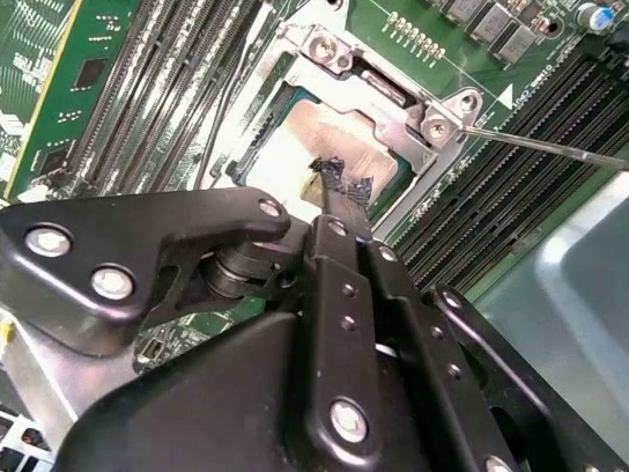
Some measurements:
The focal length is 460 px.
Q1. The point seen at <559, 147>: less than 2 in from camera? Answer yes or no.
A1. No

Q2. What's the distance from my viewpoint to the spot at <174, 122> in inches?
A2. 6.2 in

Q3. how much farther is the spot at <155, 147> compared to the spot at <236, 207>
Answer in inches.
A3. 2.2 in

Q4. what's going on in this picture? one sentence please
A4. a black robotic gripper is reaching over a green circuit board toward a square metal-topped chip in a socket, with long dark slots on both sides.

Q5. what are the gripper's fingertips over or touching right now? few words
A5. the square metal-topped chip

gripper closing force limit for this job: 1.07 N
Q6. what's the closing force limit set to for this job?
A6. the closing force limit is 1.07 N.

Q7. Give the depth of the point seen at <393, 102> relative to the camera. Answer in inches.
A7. 5.9 in

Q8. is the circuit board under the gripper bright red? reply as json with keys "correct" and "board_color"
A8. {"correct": false, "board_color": "green"}

